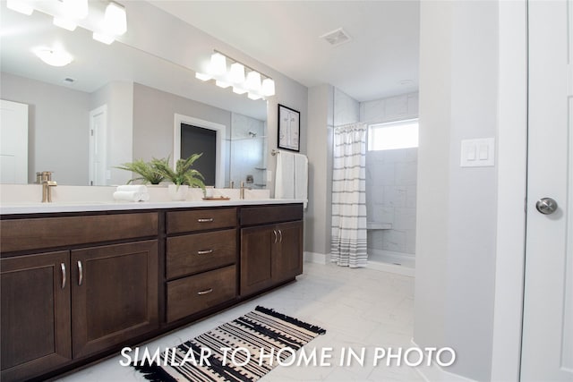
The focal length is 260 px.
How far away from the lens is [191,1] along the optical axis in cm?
197

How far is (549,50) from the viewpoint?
1008 mm

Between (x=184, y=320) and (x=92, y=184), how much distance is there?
1082mm

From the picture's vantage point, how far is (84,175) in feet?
5.65

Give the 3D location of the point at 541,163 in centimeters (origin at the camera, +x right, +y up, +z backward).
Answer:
(99, 11, -102)

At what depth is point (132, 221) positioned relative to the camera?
4.64 feet

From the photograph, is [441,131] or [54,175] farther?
[54,175]

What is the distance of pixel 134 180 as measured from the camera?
6.36 feet

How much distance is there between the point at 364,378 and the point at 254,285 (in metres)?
1.06

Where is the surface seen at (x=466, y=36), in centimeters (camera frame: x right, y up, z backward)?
(80, 69, -116)

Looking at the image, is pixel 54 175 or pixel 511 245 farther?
pixel 54 175

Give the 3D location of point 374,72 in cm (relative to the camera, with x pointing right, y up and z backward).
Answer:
(106, 142, -315)

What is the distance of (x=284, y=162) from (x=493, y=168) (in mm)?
2191

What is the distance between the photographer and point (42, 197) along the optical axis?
1530 mm

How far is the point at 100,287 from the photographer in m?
1.30

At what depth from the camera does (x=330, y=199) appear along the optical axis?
11.8 ft

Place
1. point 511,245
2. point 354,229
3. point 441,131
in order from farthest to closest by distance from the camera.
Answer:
1. point 354,229
2. point 441,131
3. point 511,245

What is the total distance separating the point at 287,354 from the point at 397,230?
9.44 ft

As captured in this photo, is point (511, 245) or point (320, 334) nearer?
point (511, 245)

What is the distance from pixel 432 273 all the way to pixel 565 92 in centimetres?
91

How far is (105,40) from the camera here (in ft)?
5.93

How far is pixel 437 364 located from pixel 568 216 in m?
0.84

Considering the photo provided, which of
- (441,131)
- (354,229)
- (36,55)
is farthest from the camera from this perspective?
(354,229)
